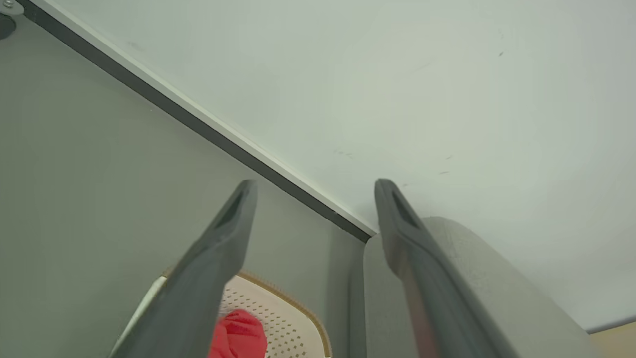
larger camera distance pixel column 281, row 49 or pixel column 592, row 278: pixel column 592, row 278
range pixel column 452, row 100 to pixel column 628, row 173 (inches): 21
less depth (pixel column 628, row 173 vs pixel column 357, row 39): pixel column 357, row 39
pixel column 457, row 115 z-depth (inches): 25
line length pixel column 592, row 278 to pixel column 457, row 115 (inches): 35
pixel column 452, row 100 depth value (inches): 24
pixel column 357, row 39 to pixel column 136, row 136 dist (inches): 19
